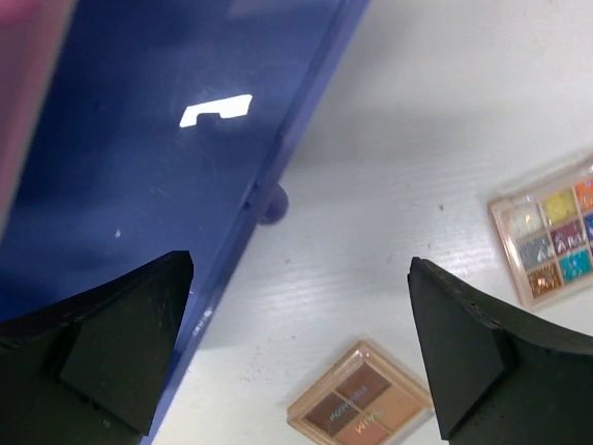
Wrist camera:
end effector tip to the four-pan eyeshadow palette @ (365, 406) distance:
14 centimeters
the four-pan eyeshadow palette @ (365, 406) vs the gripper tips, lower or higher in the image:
lower
